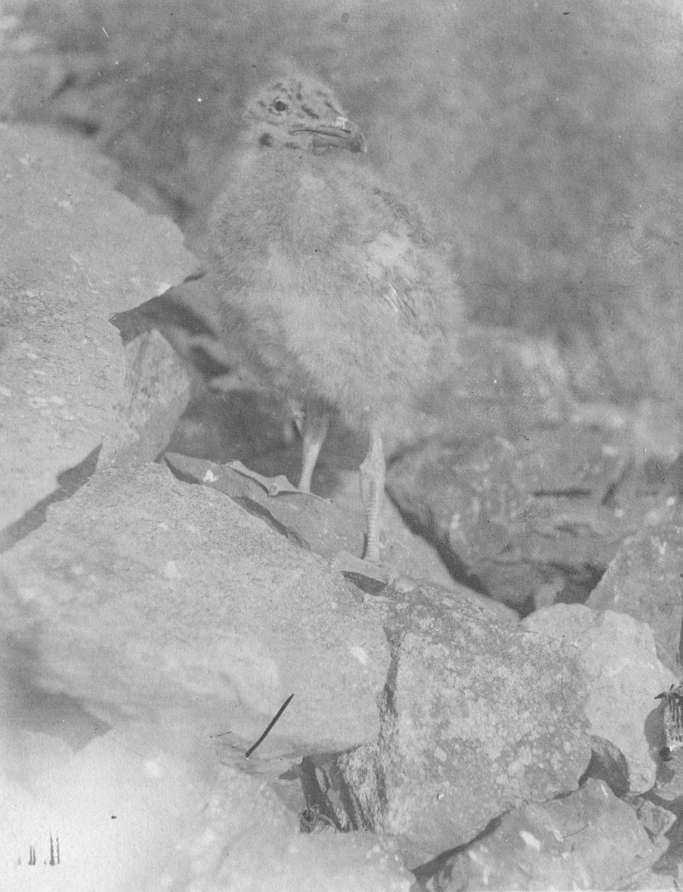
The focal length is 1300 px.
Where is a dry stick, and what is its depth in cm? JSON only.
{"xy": [268, 727], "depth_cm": 50.4}
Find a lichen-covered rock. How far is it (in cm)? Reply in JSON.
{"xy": [461, 727], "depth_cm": 52.8}
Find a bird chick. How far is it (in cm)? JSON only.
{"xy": [331, 276], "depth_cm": 61.0}
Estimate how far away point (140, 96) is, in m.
0.589
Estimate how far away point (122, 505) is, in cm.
51.8
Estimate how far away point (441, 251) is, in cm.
62.9
